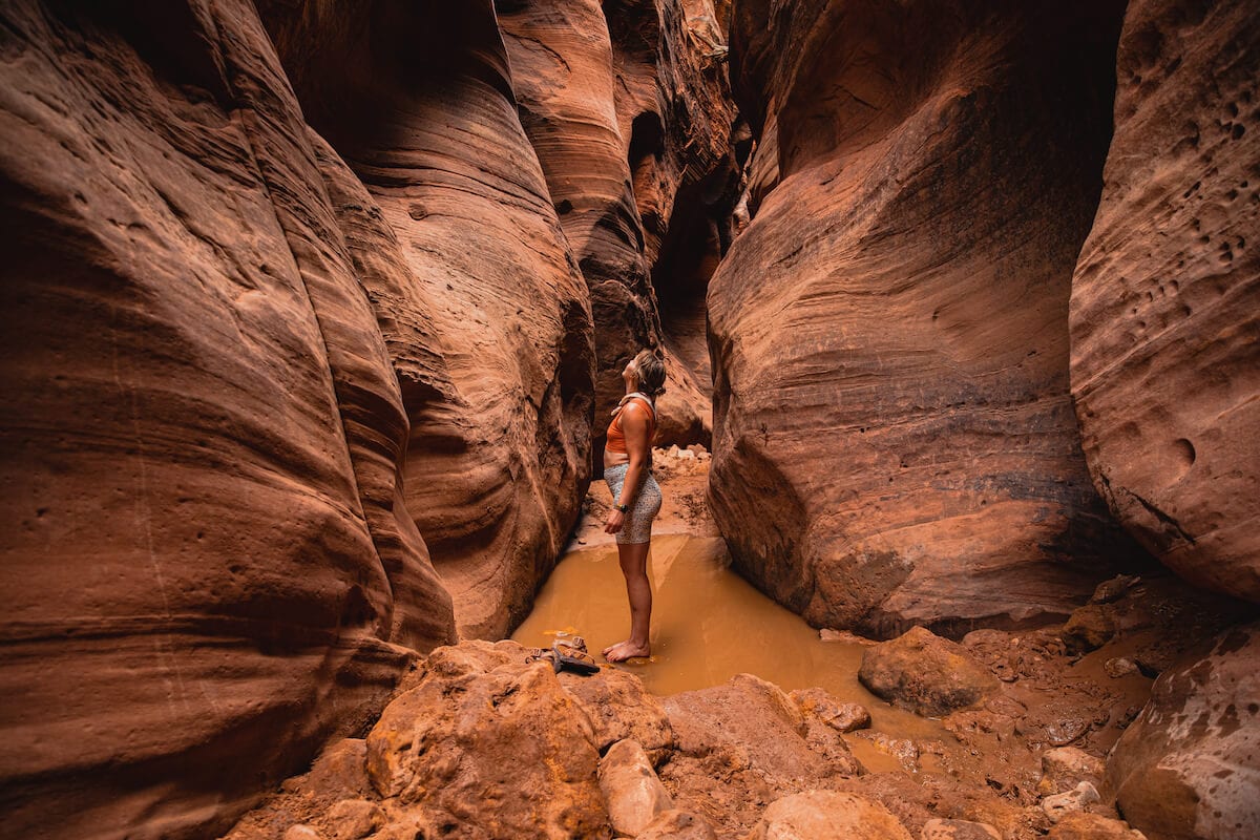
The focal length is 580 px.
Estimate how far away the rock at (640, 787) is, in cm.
136.4
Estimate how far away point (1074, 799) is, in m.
1.668
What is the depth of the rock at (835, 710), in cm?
236.5
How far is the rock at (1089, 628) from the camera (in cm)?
253.1
